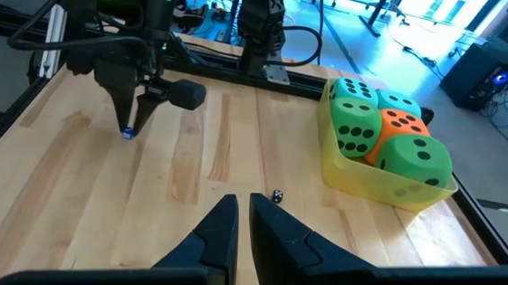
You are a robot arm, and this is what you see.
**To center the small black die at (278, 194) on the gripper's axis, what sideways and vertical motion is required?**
7.1cm to the right, 13.8cm down.

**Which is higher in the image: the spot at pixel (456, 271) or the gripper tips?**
The gripper tips.

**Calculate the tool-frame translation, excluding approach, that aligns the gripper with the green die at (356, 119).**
20.4cm to the right, 4.8cm down.

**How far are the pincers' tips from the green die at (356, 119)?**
42.2cm.

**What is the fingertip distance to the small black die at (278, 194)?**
32.4cm.

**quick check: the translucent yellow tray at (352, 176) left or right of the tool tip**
Right.

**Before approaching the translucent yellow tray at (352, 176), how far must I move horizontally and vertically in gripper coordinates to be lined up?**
19.1cm to the right, 12.6cm down.

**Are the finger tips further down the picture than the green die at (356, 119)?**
Yes.

